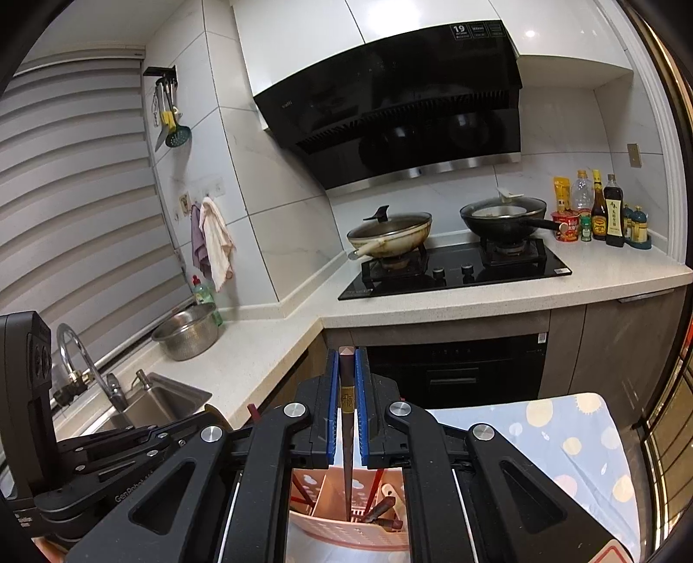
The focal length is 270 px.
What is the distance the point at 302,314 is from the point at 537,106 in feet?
4.265

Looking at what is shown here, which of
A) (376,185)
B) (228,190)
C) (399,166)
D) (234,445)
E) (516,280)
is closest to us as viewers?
(234,445)

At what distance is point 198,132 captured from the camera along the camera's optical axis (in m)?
0.699

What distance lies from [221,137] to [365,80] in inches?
19.24

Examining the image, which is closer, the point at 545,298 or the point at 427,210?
the point at 545,298

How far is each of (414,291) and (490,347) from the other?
0.282 meters

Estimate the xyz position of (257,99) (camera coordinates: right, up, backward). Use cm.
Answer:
(-32.7, 68.8, -74.3)

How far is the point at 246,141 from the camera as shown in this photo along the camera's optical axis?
0.761 m

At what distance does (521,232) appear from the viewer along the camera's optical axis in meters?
0.701

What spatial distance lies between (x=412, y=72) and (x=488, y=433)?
90.3 cm

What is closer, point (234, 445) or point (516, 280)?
point (234, 445)

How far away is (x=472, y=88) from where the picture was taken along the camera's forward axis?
58.9 cm

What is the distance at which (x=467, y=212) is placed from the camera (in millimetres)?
824

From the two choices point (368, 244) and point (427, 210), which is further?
point (427, 210)

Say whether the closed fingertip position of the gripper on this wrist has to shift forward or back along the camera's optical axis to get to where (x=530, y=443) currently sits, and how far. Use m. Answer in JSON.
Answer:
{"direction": "forward", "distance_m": 0.163}

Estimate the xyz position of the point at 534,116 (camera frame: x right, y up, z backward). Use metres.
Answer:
(0.794, 0.745, -0.749)

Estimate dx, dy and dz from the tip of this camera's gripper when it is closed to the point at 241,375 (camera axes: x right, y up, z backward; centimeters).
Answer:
(-26.7, -17.3, -47.7)

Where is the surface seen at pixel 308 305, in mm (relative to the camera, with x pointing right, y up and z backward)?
(-139, -48, -926)

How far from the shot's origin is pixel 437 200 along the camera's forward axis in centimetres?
108.5

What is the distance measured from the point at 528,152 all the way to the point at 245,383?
4.309 feet

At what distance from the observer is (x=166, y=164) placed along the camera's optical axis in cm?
81.3

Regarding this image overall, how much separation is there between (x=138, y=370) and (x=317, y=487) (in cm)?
76.1

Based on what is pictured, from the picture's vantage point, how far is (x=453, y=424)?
38.0 centimetres

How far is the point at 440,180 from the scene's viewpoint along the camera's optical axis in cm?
104.3

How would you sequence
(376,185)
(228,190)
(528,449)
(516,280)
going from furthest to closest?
(376,185), (228,190), (516,280), (528,449)

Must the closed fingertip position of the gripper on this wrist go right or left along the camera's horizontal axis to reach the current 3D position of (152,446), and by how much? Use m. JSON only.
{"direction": "left", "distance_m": 0.097}

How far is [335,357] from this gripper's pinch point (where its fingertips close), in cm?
1.8
